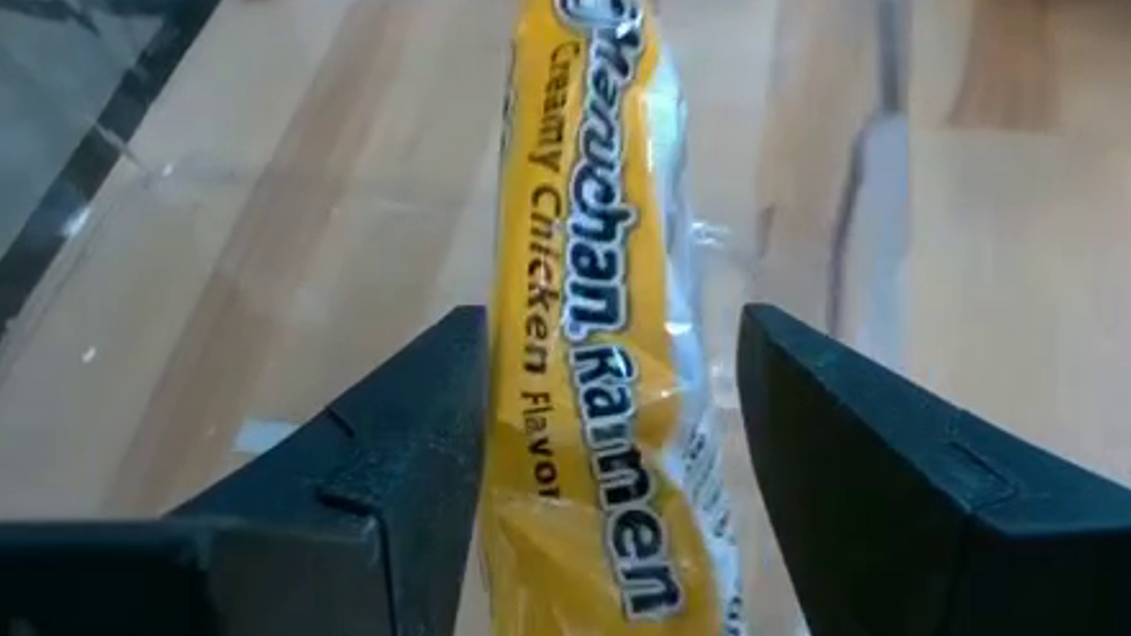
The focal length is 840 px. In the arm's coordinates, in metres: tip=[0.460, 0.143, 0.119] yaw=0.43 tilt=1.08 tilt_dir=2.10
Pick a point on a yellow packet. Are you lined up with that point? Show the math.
Yellow packet: at (606, 524)
Spot straight below the gripper: (632, 351)
Offset right in the picture ≈ -0.004 m
Offset up in the picture ≈ -0.023 m
Picture right, in the arm's axes = (cos(yaw), sin(yaw)) = (cos(0.43), sin(0.43)) = (0.909, 0.417)
Picture up, in the arm's axes = (-sin(yaw), cos(yaw)) = (-0.417, 0.909)
Move = offset right × picture right + offset up × picture up = -0.004 × (0.909, 0.417) + (-0.023) × (-0.417, 0.909) = (0.006, -0.023) m
New position = tip + move = (0.460, 0.143) + (0.006, -0.023) = (0.466, 0.120) m
Length of the move = √(0.006² + (-0.023)²) = 0.024 m
Lined up (within 0.02 m)? 0.024 ≥ 0.02, so no
